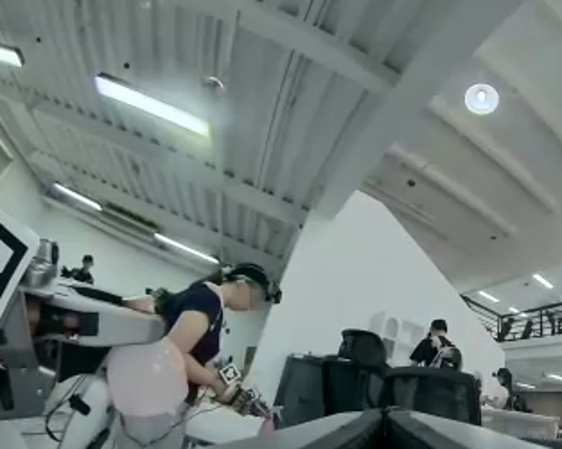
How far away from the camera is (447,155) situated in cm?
513.3

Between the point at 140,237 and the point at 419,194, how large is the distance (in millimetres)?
5985

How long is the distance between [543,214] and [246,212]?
22.699ft

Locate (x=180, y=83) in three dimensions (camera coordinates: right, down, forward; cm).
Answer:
(-89.4, -117.2, 233.7)

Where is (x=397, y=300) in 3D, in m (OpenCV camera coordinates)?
(1.503, 1.007, 3.259)

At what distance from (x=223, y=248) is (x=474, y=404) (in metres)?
4.350

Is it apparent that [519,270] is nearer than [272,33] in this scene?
No

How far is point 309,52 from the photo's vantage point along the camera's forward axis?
1.511 metres

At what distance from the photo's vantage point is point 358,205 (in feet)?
12.343

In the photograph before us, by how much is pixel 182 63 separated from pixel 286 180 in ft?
4.557

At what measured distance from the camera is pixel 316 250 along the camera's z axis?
2.788 metres

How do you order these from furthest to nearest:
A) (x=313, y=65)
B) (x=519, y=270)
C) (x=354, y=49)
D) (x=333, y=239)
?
1. (x=519, y=270)
2. (x=333, y=239)
3. (x=313, y=65)
4. (x=354, y=49)

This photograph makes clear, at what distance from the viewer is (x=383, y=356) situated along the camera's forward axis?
3.684 feet

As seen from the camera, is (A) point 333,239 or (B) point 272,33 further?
(A) point 333,239

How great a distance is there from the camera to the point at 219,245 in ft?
15.165

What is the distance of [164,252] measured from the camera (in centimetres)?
492.3

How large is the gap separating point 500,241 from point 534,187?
1.920 m

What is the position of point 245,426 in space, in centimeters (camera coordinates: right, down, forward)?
(-27.6, 107.3, 131.0)

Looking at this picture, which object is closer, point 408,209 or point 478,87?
point 478,87

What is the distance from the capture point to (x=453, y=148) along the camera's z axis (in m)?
4.953

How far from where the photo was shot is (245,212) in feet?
12.432

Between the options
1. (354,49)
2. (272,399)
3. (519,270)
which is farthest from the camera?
(519,270)

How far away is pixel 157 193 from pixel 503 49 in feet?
19.090
